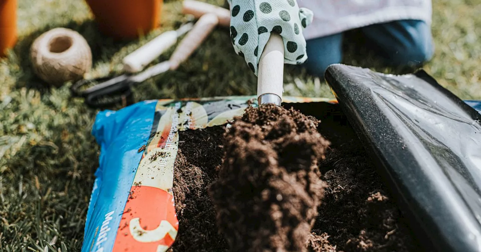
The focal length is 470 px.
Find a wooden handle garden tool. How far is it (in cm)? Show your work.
Position in the image: (271, 71)
Endpoints: (267, 103), (276, 33)
Span in pixels = sqrt((276 - 267)^2 + (103 - 33)^2) = 71 px
True span ≈ 8.0 cm
Depth = focal length * true span / span in pixels = 470 * 8.0 / 71 = 53.0 cm
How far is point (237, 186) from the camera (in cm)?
44.9
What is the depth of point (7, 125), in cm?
76.6
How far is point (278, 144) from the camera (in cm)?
45.6
